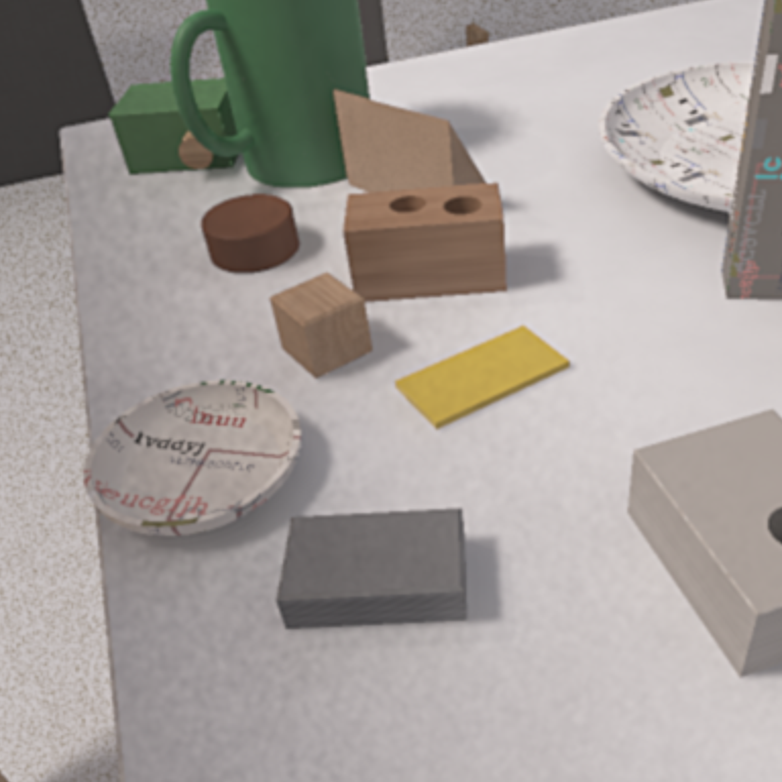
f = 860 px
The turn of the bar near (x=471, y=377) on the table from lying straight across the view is 29 degrees.
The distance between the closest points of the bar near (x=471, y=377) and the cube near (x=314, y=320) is 2.6 cm.
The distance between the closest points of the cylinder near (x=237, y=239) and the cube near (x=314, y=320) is 6.4 cm.
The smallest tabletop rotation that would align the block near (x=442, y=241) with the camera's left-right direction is 1 degree.
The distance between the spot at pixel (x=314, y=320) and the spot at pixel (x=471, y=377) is 6.7 cm.
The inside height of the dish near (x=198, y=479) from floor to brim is 1.1 cm.
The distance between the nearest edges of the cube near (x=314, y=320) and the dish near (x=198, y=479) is 2.5 cm.
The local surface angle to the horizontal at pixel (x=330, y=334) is 90 degrees.
